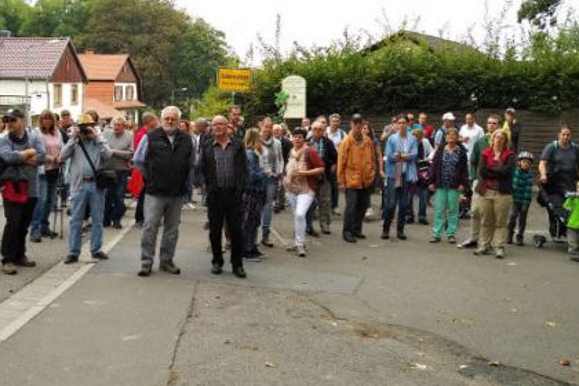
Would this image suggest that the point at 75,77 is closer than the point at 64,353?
No

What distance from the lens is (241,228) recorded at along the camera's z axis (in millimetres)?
9829

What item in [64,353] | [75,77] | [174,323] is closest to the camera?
[64,353]

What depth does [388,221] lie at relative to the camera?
13170 millimetres

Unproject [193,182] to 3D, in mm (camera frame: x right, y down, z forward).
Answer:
(-1200, -129, 9587)

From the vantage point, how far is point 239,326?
7114 millimetres

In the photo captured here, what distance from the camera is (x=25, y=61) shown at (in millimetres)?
54637

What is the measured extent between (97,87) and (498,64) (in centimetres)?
5350

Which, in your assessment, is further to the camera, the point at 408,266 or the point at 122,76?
the point at 122,76

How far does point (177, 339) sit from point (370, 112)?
16.7 metres

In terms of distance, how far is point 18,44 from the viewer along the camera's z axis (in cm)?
5687

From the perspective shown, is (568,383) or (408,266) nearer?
(568,383)

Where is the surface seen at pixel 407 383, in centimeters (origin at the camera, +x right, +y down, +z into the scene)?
(86, 141, 585)

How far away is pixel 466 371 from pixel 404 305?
218 centimetres

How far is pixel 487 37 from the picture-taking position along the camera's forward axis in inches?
947

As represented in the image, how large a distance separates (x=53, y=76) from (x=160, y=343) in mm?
51058

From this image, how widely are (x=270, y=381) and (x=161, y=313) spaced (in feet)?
6.71

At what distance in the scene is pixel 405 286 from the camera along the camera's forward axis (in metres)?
9.45

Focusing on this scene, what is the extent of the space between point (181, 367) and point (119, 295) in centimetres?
242

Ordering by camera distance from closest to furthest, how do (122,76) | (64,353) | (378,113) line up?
(64,353)
(378,113)
(122,76)

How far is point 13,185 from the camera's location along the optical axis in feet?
29.7

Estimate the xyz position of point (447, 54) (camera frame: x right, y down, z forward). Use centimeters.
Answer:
(454, -402, 2269)

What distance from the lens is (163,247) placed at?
9.49 metres
